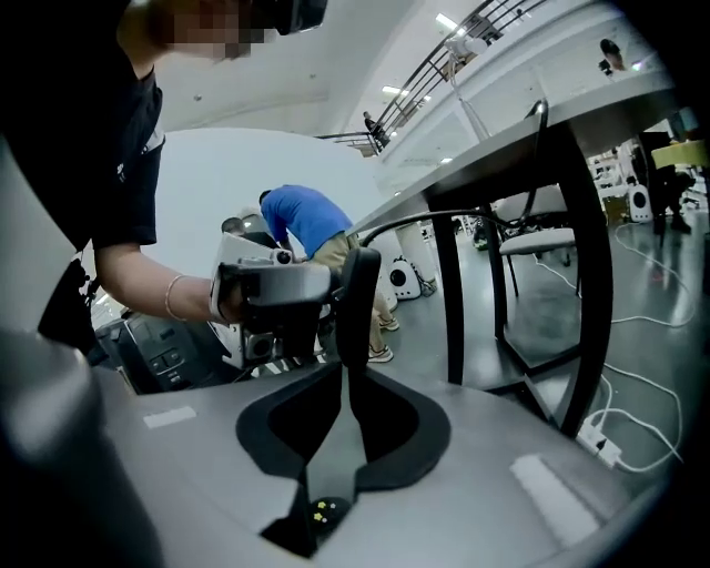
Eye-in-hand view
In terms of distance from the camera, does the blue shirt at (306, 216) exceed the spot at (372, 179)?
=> no
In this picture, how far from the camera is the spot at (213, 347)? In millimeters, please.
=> about 1025 millimeters
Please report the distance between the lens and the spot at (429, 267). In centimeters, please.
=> about 182.2 centimeters
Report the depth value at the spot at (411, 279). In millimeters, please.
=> about 1614 millimeters
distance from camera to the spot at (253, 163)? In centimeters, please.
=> about 158.6 centimeters
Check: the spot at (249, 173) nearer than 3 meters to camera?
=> yes
